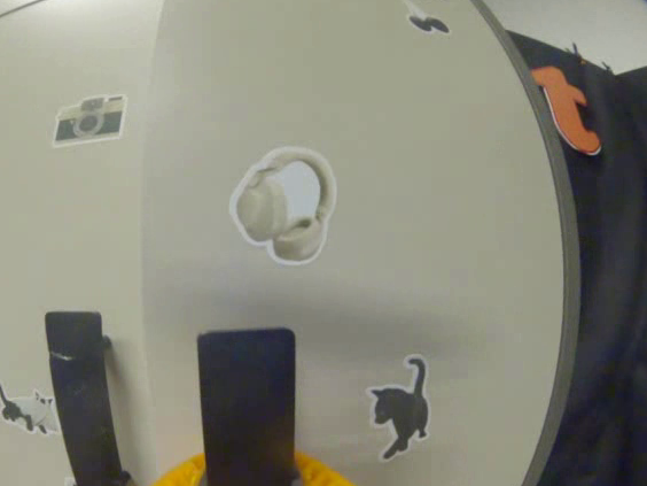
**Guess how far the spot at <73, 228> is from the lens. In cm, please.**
17.3

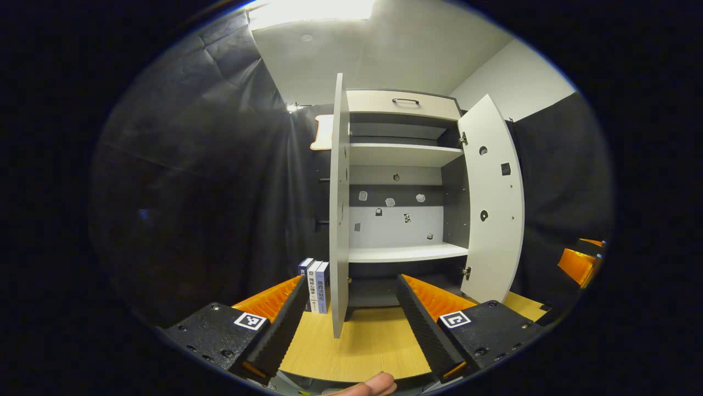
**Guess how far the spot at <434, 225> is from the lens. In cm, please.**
82.6

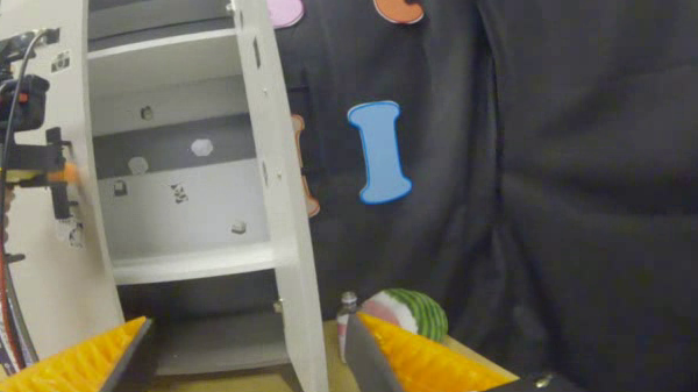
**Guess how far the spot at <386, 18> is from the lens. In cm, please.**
101.4

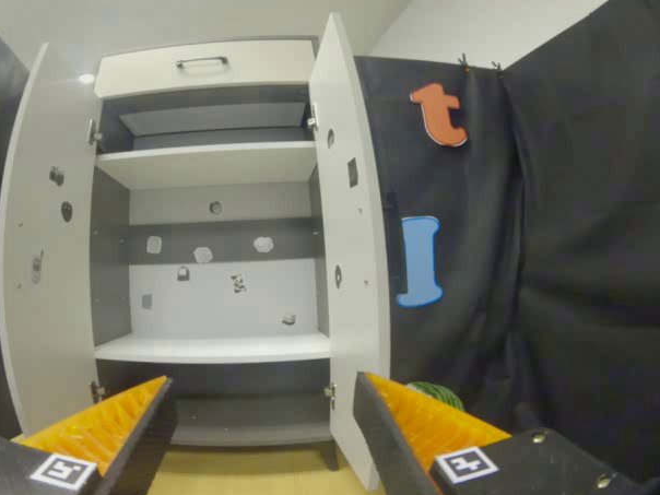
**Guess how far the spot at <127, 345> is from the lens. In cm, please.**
65.9

